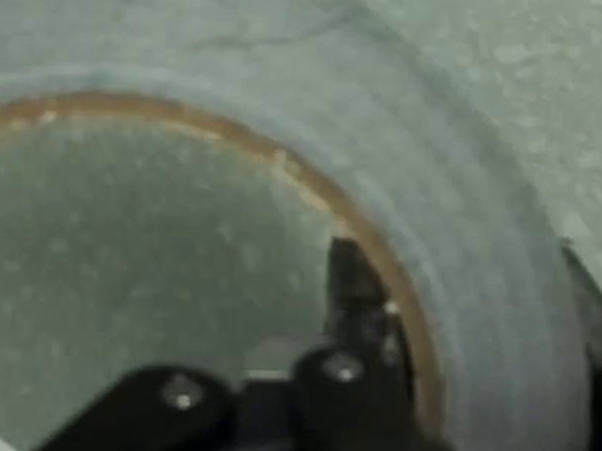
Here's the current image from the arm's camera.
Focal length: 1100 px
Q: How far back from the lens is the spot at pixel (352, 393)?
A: Approximately 4.9 in
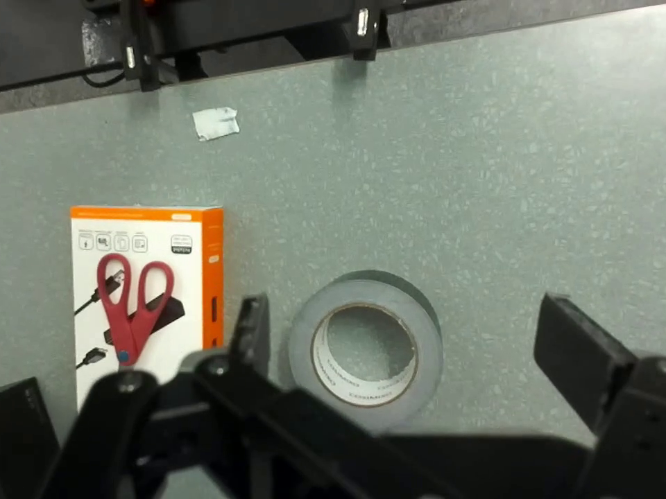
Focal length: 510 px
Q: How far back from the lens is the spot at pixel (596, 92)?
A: Approximately 15.1 in
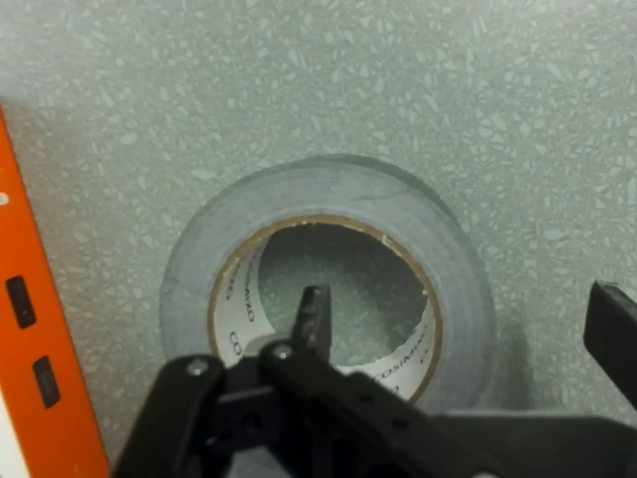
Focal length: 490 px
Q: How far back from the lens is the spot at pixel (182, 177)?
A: Approximately 8.5 in
